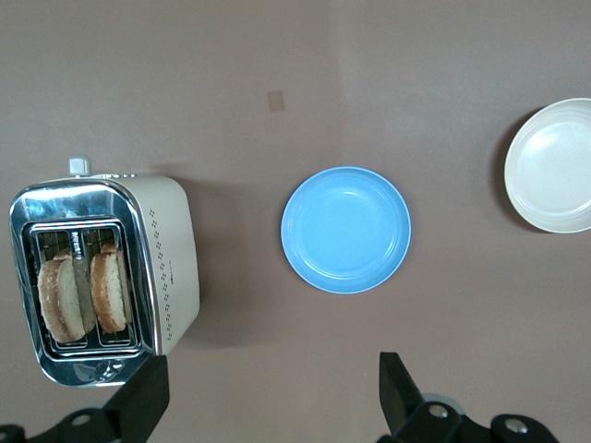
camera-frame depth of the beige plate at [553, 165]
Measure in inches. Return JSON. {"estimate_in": 21.1}
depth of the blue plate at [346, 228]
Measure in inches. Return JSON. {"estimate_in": 22.3}
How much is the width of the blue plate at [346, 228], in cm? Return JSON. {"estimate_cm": 20.2}
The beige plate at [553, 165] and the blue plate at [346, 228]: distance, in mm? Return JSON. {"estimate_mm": 325}
